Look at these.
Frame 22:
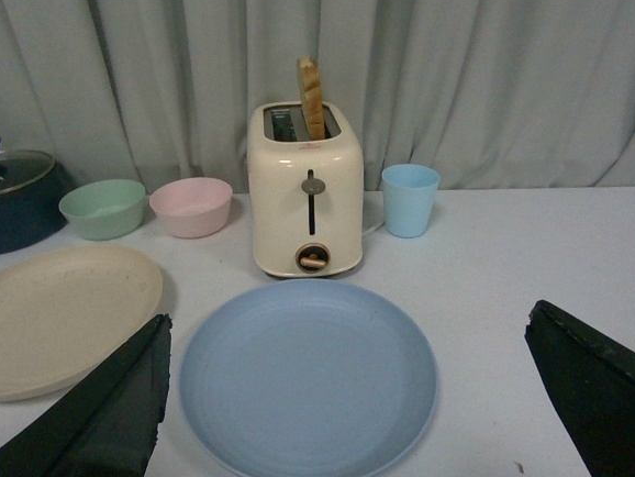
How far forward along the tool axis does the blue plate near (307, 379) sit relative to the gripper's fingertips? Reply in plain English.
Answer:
0.191m or so.
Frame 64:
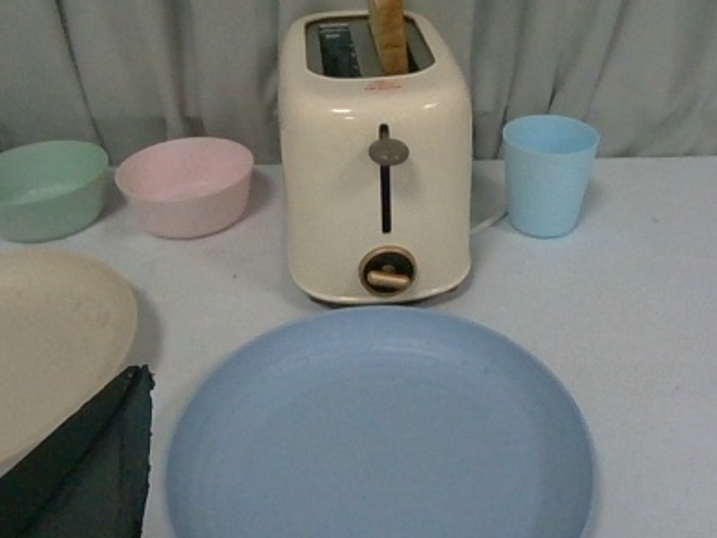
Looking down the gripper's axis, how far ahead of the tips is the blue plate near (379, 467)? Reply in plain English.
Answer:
Roughly 0.195m ahead of the tips.
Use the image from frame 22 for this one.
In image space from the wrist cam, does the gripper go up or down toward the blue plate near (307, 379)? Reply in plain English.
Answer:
Down, in the camera frame.
